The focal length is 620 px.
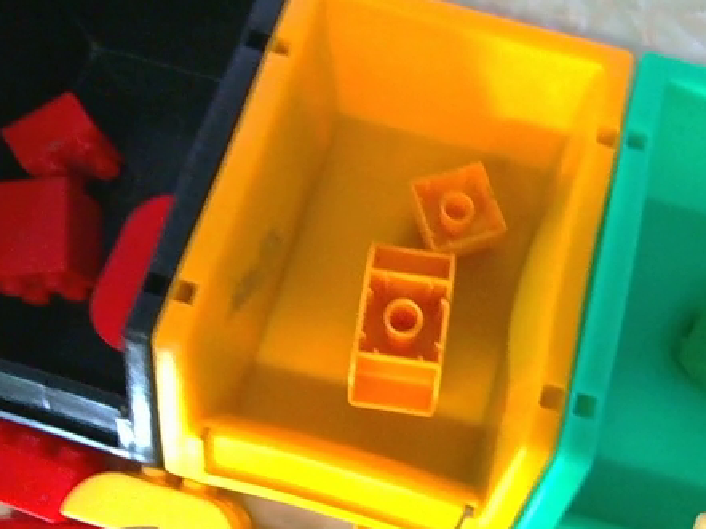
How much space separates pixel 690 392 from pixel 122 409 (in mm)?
223

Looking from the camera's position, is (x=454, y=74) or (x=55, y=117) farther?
(x=55, y=117)

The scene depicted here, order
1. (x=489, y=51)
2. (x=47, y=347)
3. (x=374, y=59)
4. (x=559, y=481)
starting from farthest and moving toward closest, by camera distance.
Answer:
(x=47, y=347) → (x=374, y=59) → (x=489, y=51) → (x=559, y=481)

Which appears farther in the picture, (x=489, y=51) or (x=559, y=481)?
(x=489, y=51)

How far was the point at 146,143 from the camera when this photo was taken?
0.30 metres

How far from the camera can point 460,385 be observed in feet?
0.83

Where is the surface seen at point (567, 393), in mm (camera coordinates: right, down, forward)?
(64, 38, 177)

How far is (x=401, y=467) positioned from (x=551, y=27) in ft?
0.73

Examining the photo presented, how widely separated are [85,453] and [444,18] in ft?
0.67

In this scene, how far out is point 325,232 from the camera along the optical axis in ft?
0.90

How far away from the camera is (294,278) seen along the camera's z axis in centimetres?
27.0

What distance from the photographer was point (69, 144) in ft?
0.86

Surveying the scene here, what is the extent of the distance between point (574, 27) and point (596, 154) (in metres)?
0.13

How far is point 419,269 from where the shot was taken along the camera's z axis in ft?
0.80

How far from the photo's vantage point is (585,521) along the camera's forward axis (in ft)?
0.67

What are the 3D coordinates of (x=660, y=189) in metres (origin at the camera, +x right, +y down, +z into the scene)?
(0.135, -0.033, 0.263)

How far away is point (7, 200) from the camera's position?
0.26 m

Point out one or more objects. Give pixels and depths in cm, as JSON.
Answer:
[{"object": "orange container", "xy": [382, 467], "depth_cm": 21.1}, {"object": "black container", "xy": [141, 355], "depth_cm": 19.4}]
